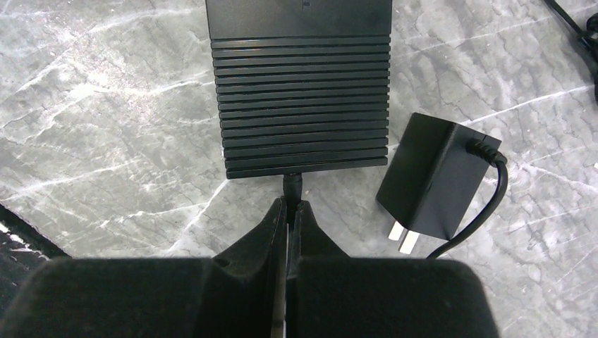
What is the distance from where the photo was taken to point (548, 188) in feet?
0.586

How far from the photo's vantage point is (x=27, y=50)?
0.118 meters

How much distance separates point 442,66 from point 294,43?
8.0cm

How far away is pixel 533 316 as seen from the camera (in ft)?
0.688

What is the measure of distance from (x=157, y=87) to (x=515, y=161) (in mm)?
187

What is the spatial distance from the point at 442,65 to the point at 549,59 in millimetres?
59

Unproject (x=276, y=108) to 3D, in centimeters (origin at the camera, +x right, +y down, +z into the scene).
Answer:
(-1.0, -2.2, 11.3)

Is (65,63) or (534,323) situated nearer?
(65,63)

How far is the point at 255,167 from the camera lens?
0.118 meters

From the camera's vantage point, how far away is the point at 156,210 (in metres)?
0.145

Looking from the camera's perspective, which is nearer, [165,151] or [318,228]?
[318,228]

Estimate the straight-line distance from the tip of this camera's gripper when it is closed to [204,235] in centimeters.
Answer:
4.7

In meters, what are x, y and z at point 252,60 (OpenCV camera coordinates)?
(-0.018, -0.037, 0.107)

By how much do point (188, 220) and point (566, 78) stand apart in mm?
207

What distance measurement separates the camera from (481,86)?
0.152m

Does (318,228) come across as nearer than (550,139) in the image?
Yes

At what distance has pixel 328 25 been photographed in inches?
4.22

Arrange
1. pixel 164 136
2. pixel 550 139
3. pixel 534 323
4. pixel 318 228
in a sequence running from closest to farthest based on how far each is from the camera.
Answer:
pixel 318 228
pixel 164 136
pixel 550 139
pixel 534 323

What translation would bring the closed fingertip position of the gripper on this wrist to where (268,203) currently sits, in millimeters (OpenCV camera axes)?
(-12, -1, 4)

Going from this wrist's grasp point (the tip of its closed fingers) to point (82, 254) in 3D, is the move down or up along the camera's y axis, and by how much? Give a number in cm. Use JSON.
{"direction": "down", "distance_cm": 2.3}

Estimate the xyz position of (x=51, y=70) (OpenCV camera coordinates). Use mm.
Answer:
(-101, -39, 121)

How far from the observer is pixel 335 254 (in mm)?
82

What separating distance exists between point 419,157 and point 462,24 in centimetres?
6.7

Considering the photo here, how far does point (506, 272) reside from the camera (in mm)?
194

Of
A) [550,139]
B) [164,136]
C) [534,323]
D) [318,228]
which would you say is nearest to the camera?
[318,228]

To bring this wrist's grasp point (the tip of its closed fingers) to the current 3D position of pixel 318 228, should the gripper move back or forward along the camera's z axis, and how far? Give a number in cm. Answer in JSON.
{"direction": "back", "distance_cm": 4.5}

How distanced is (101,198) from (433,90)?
0.541 ft
